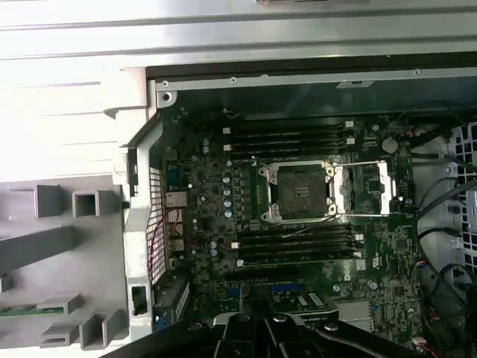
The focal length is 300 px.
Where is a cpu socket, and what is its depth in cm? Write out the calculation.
Position in the image: (308, 190)
Endpoints: (267, 194), (394, 185)
Span in the image = √((394 - 267)² + (194 - 185)²) = 127 px
Actual span ≈ 13.9 cm
Depth = focal length × actual span / span in the image = 300 × 13.9 / 127 = 32.8 cm
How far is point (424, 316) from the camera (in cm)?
36.0
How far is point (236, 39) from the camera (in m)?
0.39
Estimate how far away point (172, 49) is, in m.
0.39
